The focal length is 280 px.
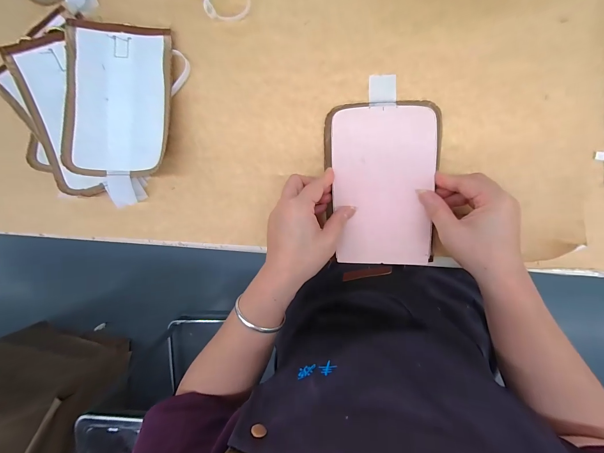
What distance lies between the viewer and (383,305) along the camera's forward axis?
1.199 feet

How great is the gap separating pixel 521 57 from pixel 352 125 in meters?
0.198

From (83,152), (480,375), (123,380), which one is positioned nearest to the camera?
(480,375)

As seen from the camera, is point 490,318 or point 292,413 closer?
point 292,413

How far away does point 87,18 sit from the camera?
1.129 ft

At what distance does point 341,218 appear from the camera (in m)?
0.304

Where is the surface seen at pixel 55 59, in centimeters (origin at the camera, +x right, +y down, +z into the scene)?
(-29.4, -20.0, 33.1)

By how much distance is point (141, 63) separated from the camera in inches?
13.43

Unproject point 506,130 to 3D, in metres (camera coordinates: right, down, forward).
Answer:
(0.232, -0.109, 0.313)

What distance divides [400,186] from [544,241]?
0.552 ft

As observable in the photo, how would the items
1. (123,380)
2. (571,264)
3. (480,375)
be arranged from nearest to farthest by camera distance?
(480,375) → (571,264) → (123,380)

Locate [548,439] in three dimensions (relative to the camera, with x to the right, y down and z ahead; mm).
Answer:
(180, 156, 203)

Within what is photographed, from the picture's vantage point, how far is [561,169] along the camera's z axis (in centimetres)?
30.2

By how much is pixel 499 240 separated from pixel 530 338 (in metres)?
0.098

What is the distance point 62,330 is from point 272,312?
49.24 inches

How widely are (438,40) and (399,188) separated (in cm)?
17.6

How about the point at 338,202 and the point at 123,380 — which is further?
the point at 123,380

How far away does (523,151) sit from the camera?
31.0cm

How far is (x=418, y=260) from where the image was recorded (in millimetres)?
307

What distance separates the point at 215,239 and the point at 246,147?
0.124 meters

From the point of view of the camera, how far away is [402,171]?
30.9 centimetres

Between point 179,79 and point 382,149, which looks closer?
point 382,149

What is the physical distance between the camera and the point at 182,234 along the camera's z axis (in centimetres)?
36.9
